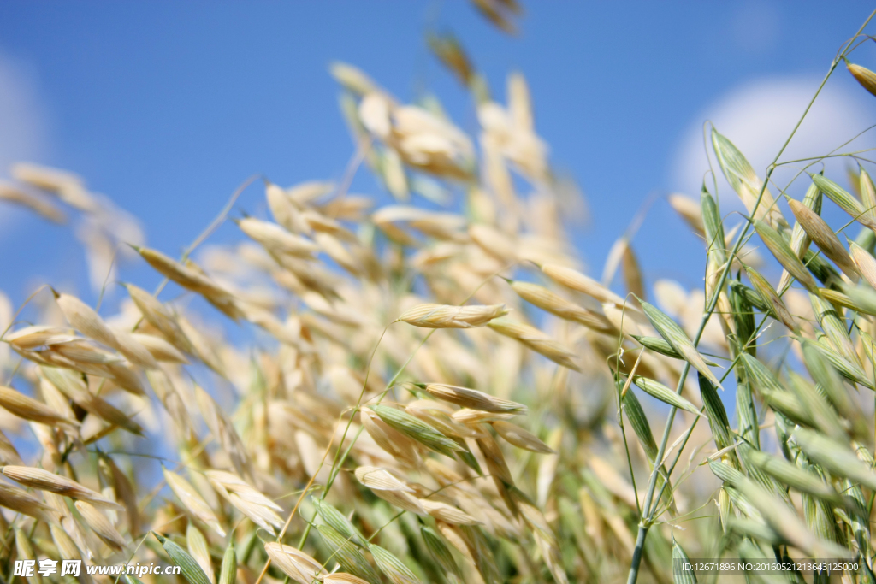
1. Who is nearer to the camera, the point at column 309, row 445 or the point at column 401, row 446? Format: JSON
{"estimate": "point at column 401, row 446"}
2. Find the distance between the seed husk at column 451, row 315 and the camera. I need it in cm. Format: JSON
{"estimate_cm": 12.6}
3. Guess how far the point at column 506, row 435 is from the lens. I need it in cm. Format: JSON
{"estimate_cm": 13.5}
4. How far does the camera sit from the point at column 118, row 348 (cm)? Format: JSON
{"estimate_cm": 14.1}
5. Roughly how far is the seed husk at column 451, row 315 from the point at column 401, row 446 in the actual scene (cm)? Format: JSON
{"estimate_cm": 3.1}
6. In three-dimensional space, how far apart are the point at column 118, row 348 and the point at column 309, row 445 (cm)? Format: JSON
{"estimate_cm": 5.2}
